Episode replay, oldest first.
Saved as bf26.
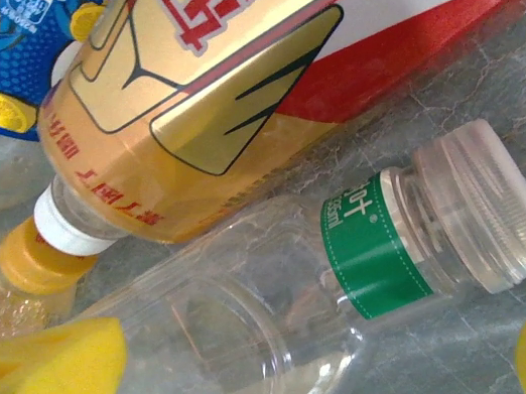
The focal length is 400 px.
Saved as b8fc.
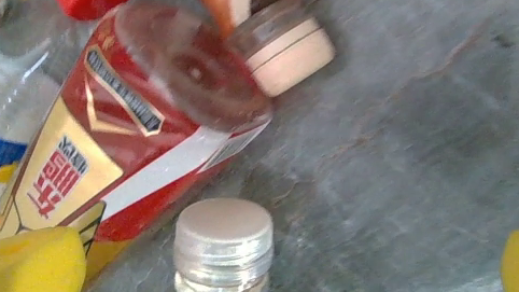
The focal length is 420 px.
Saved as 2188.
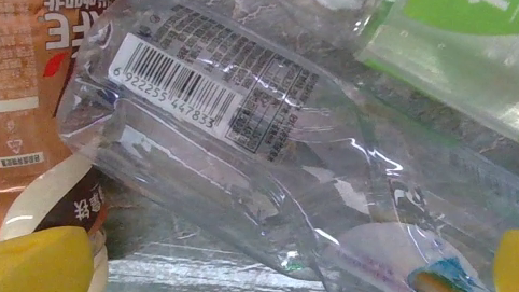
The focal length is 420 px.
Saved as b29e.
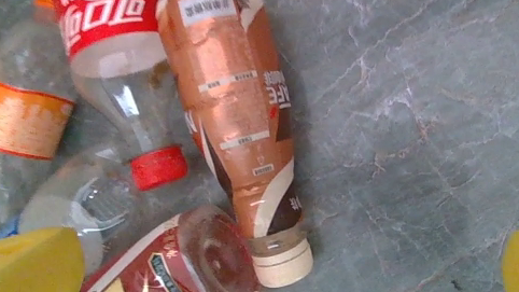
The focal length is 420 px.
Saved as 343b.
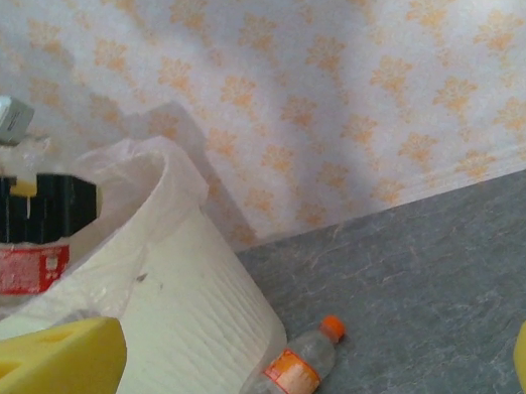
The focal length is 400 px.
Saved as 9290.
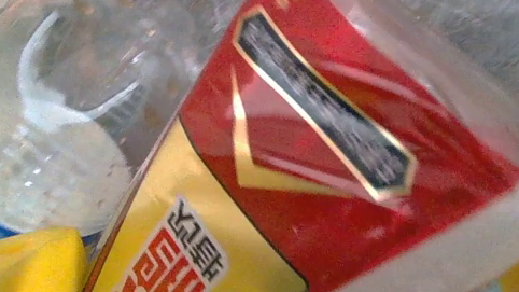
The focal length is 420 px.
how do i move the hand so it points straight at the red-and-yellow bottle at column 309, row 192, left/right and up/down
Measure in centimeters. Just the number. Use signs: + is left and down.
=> -0.2, -2.9
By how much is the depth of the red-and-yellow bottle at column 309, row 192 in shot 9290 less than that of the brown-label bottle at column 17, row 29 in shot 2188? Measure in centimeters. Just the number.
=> 3.6
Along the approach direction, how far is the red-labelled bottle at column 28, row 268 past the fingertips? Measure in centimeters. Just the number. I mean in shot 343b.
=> 24.2
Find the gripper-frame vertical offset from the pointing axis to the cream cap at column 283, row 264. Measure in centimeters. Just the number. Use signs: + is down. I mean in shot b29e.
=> +10.3
